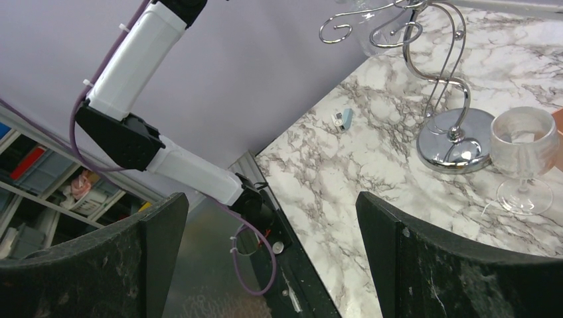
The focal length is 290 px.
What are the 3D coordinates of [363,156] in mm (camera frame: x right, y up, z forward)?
(186, 11, 668)

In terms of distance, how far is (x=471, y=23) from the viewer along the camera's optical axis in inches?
27.86

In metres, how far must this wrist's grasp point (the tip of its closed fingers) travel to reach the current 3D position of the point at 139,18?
0.385

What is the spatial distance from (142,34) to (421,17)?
77.3cm

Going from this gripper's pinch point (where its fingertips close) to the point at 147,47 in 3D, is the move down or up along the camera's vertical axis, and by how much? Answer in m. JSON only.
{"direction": "up", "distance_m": 0.181}

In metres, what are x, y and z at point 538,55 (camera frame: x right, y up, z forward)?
(0.505, 0.209, 0.564)

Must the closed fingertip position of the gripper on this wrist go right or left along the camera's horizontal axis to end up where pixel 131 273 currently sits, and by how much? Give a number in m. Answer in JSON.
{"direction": "left", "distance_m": 0.044}

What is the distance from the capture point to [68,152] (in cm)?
70.2

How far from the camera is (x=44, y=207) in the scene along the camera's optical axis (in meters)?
2.271

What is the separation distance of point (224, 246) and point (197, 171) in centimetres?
29.9

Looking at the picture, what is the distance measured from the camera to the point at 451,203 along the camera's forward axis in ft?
1.646

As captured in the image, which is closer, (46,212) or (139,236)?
(139,236)

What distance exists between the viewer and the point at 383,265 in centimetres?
11.1

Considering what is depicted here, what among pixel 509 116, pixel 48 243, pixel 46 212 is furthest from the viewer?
pixel 46 212

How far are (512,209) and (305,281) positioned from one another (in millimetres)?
378

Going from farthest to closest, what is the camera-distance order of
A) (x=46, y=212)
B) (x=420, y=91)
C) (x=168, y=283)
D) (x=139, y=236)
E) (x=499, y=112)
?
1. (x=46, y=212)
2. (x=420, y=91)
3. (x=499, y=112)
4. (x=168, y=283)
5. (x=139, y=236)

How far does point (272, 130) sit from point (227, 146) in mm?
152

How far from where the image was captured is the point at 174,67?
0.716m

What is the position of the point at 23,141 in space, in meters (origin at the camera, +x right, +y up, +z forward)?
(-1.708, 0.127, 1.875)

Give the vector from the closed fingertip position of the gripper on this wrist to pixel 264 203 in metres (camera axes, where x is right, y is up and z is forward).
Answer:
(-0.041, -0.089, 0.573)

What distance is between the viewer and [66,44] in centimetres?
60.9

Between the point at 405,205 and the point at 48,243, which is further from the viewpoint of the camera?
the point at 48,243

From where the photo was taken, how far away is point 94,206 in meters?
2.258

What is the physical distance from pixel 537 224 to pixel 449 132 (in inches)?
7.89

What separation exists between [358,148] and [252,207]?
28.5 cm

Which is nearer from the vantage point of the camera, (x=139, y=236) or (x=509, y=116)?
(x=139, y=236)

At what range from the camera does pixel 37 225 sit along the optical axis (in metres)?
2.195
